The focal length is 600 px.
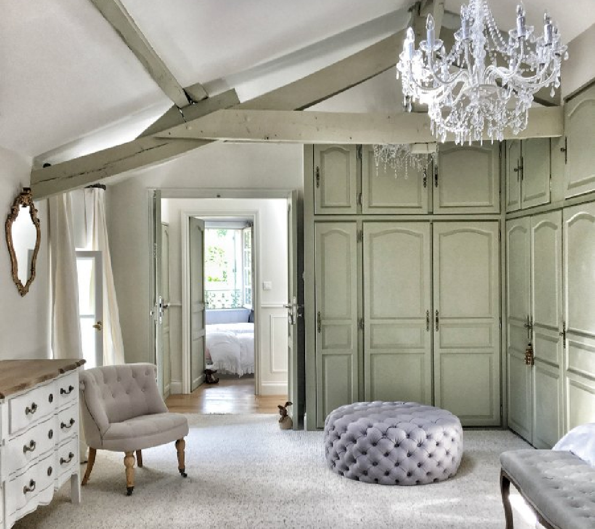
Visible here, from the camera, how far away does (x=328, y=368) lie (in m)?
4.98

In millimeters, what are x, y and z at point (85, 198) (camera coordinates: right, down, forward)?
(-1804, -565, 5066)

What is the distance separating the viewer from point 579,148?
3732 millimetres

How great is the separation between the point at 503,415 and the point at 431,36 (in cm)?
351

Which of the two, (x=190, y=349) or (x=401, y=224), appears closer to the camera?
(x=401, y=224)

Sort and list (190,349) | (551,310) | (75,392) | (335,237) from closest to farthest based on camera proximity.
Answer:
(75,392) → (551,310) → (335,237) → (190,349)

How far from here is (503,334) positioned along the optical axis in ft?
16.4

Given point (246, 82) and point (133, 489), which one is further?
point (246, 82)

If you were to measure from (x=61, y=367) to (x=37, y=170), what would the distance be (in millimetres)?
1331

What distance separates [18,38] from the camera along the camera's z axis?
257cm

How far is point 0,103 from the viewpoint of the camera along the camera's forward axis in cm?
300

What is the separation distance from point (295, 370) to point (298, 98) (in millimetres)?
2403

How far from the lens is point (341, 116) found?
3865 mm

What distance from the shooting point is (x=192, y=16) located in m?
2.99

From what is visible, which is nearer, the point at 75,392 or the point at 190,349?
the point at 75,392

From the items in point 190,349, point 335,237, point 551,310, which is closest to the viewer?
point 551,310

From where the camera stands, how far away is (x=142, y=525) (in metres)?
3.22

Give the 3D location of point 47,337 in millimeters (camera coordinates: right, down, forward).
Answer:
(-1719, 501, 4102)

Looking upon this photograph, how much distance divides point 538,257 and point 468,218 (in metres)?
0.82

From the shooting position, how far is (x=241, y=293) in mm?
9531

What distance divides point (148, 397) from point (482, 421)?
2.74 meters

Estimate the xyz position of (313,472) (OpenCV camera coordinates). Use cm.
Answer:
(11, 140, 401)

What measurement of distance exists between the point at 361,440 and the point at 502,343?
1.84 m
